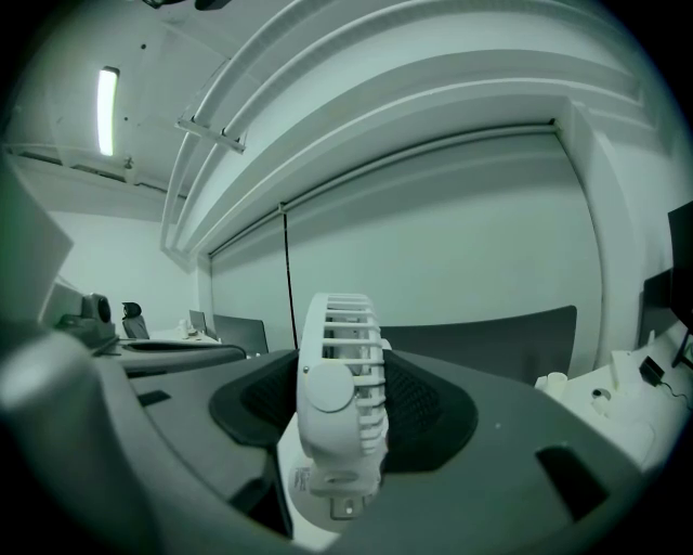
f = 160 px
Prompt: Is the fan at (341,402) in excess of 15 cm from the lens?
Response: No

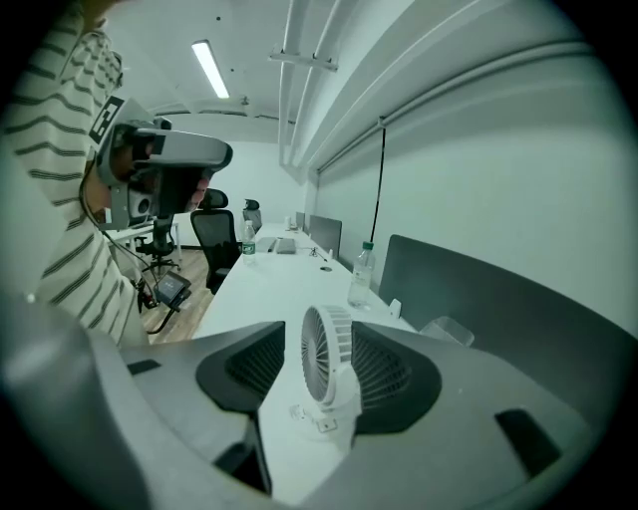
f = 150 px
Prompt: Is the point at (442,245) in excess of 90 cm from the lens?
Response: No

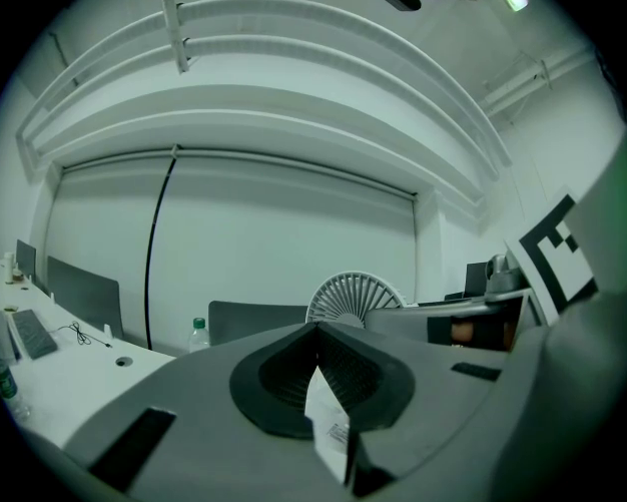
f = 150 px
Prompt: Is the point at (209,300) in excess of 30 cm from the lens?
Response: Yes

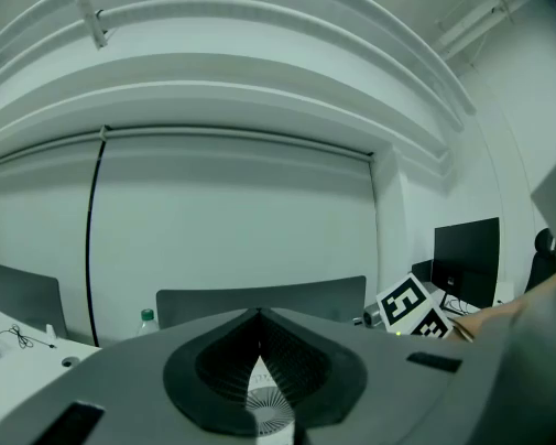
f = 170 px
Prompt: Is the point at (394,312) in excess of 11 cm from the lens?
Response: Yes

